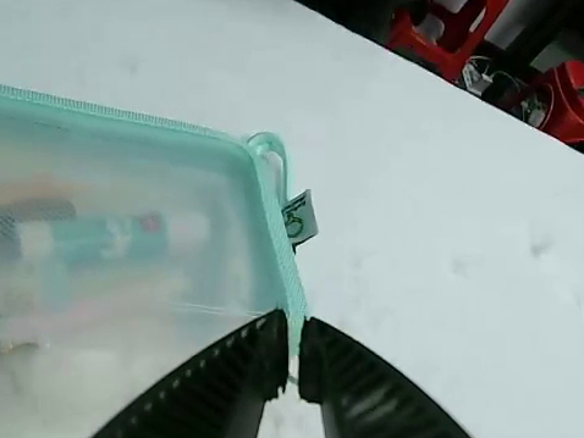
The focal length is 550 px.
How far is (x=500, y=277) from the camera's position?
39.3 centimetres

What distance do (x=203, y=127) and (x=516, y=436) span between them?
26.6 centimetres

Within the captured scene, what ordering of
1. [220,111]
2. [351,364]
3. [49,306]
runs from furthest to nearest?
[220,111] → [49,306] → [351,364]

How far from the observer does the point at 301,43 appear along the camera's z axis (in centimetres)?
44.2

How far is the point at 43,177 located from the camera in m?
0.271

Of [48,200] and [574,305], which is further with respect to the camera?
[574,305]

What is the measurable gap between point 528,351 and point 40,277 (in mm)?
301

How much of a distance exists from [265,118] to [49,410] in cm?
22.3

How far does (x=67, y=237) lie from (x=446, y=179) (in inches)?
11.13

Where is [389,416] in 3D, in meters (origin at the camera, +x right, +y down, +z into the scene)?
(0.017, 0.035, 0.096)

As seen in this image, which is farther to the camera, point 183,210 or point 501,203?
point 501,203

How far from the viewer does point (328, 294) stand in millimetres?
314

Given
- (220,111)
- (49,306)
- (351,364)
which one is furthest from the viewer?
(220,111)

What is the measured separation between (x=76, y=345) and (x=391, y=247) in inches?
7.90

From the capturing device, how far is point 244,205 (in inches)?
12.47

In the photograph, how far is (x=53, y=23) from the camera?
336 millimetres

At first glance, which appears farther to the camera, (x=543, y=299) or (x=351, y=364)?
(x=543, y=299)

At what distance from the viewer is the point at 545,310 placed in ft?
1.299

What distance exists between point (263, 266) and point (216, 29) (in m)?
0.194

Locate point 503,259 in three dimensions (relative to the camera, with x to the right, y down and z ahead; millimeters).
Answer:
(159, 30, 406)

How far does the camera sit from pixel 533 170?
1.612 feet

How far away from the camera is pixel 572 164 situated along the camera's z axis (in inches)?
20.88

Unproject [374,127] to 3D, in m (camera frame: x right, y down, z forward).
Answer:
(0.064, -0.070, 0.424)
